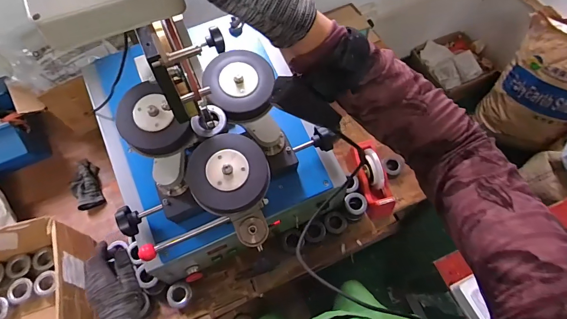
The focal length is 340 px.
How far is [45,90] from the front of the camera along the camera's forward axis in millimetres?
928

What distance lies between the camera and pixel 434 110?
325 mm

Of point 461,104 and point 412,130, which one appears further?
point 461,104

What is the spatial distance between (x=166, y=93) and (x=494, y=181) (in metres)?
0.420

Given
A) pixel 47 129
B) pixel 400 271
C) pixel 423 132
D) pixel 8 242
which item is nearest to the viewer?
pixel 423 132

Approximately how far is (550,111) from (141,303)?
65.40 inches

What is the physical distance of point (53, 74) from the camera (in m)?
0.918

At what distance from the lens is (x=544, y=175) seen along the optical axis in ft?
4.767

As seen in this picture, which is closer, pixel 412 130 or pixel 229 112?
pixel 412 130

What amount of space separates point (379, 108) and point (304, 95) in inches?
2.89

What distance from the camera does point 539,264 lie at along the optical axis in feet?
0.802

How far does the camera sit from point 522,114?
1.448 meters

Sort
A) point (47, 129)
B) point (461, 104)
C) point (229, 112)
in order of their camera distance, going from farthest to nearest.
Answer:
point (461, 104), point (47, 129), point (229, 112)

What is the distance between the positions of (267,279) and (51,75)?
789 millimetres

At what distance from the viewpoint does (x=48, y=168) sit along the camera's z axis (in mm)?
1046

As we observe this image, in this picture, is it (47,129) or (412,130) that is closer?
(412,130)

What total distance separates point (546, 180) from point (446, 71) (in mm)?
661

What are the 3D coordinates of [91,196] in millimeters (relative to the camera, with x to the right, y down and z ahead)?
(-542, 105, 965)

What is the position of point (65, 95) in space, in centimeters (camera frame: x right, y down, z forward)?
(-59.8, -17.4, 93.8)

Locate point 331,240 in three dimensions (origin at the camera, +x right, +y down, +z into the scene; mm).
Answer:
(130, 219, 921)

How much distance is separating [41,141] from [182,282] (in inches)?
25.13

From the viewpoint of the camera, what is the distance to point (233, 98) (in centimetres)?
62.3

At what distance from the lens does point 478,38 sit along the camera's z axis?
5.591ft
